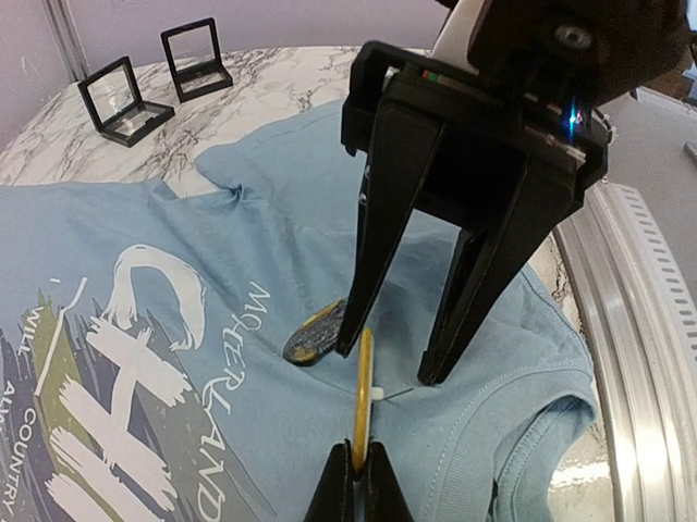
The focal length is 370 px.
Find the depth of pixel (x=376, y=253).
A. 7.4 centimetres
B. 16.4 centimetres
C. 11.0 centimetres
C
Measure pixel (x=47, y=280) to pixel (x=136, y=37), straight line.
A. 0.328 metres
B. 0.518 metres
B
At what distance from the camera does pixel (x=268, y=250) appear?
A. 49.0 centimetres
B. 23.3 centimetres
B
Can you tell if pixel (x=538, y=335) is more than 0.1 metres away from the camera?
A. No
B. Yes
B
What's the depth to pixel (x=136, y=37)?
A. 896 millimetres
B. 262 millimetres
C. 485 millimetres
C
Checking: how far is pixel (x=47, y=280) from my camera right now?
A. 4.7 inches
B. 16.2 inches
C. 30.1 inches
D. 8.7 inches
D
